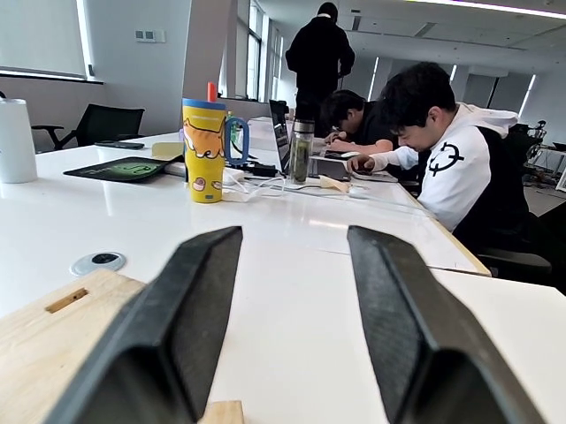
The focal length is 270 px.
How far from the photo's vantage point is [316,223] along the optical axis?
547 millimetres

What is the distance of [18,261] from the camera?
12.96 inches

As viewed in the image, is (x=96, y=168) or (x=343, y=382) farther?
(x=96, y=168)

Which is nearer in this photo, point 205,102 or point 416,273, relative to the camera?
point 416,273

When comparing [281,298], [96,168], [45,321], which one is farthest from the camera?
[96,168]

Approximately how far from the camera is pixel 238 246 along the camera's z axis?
9.5 centimetres

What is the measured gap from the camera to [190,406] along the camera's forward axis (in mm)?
62

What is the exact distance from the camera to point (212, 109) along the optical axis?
1.714 feet

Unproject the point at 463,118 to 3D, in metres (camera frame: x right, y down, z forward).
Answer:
(0.528, -0.317, 0.812)

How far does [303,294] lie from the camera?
0.332 metres

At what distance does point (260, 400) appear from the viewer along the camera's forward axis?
0.678 ft

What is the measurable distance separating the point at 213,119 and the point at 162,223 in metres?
0.226

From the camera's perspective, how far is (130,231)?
432 millimetres

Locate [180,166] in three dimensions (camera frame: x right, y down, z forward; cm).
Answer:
(-30.6, -16.5, 76.8)

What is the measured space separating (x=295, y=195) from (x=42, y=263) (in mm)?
516

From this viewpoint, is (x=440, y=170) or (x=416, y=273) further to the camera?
(x=440, y=170)

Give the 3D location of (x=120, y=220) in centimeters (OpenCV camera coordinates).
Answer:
(-28.9, -0.7, 46.5)

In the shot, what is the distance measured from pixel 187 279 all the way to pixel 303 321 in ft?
0.809

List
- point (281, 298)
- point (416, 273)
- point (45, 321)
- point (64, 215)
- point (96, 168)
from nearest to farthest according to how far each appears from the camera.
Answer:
point (416, 273)
point (45, 321)
point (281, 298)
point (64, 215)
point (96, 168)

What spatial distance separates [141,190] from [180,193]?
3.39 inches

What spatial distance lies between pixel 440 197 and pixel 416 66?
391 millimetres

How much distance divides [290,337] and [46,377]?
187 millimetres

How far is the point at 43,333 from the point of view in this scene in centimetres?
21.0
